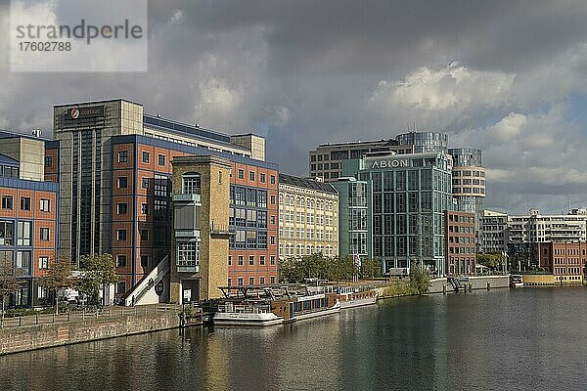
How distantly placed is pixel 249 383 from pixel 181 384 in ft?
17.1

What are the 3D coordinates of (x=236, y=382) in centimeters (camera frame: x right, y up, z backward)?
(-442, -1446, -6278)

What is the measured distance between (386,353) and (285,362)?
37.7 ft

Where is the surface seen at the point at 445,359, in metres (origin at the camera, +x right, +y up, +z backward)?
(14.09, -15.18, -75.31)

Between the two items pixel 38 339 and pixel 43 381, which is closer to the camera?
pixel 43 381

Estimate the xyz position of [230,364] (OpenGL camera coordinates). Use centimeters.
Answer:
(-550, -1472, -7094)

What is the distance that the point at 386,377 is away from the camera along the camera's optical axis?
65312 millimetres

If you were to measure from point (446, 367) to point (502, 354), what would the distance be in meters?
10.6

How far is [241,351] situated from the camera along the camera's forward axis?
78.4 meters

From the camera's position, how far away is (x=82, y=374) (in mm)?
64125

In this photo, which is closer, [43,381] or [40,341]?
[43,381]

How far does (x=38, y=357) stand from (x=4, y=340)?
3412 mm

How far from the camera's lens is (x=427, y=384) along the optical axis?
2469 inches

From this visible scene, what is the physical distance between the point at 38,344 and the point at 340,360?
2798 centimetres

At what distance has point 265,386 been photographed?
61.5m

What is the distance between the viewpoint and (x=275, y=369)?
68812 millimetres

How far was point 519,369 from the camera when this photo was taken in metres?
70.4

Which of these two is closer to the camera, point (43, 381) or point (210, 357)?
point (43, 381)

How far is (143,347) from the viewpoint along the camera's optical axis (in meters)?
79.5

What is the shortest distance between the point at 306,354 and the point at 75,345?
22.6 m

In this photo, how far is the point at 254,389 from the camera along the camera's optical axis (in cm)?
6050
